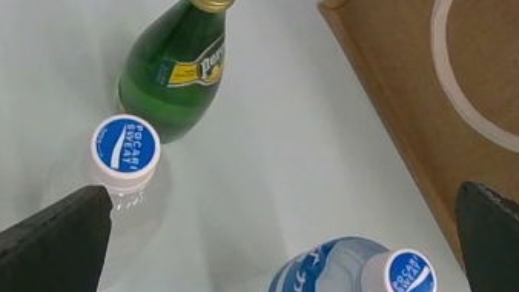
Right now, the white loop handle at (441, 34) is 35.4 cm from the gripper tips.
